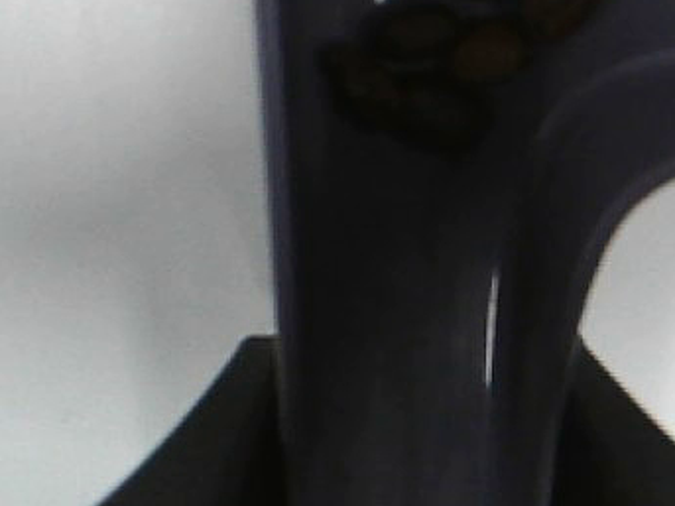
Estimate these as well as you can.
Query: How far off is point (0, 69) from whoever took this picture in cm?
Result: 11.8 centimetres
Query: Tell me: point (616, 451) or point (296, 455), which is nearer the camera?
Result: point (616, 451)
Query: What distance separates point (550, 380) from the camera in cm?
Result: 10.5 centimetres
Query: what is distance of point (217, 178) to the camera
(Unit: cm)
Result: 12.6 centimetres
